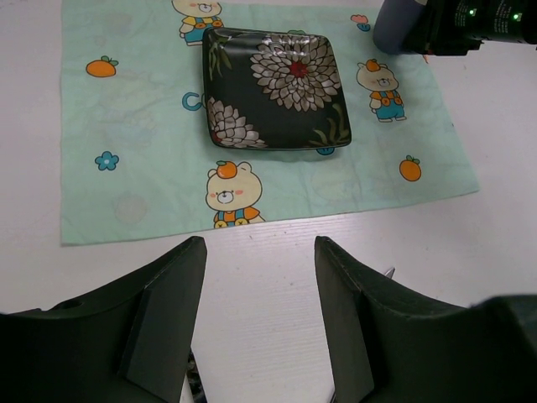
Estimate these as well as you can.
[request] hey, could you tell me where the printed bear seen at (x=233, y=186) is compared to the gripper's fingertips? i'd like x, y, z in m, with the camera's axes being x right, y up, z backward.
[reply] -0.041, 0.041, -0.262
